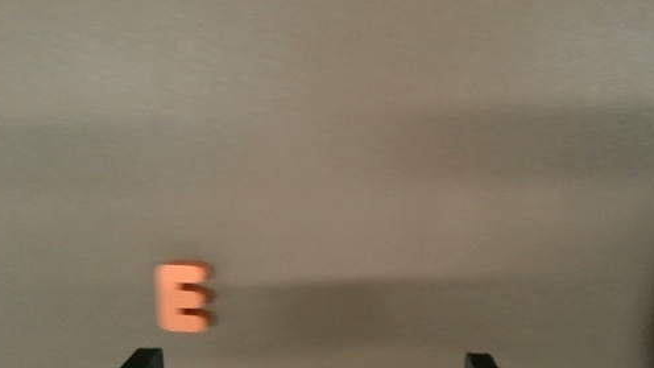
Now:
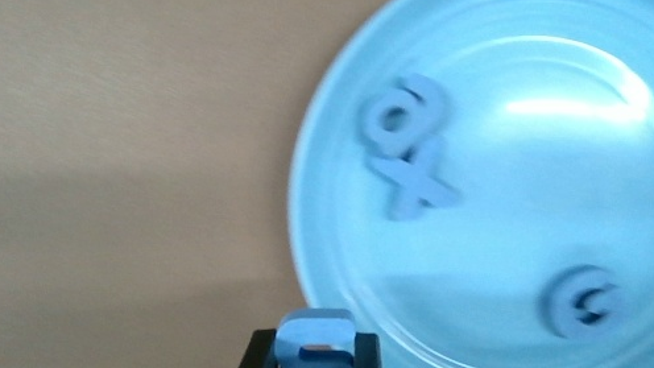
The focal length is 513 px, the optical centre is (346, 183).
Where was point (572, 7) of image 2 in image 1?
out of view
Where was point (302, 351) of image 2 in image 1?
moved
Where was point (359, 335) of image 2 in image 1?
on the gripper
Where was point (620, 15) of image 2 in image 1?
out of view
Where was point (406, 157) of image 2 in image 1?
out of view
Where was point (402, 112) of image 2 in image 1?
out of view
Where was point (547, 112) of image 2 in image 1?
out of view
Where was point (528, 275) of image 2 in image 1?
out of view
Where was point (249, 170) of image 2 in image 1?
[616, 314]
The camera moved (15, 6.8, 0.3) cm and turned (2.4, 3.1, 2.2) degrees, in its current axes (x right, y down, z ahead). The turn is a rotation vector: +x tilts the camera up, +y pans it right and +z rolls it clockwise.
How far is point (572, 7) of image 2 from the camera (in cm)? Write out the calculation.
Match in image 1: out of view, so can't triangulate
Depth ≈ 20.0 cm
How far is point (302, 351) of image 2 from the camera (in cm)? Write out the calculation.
Match in image 1: it moved, so can't triangulate
Depth ≈ 14.6 cm
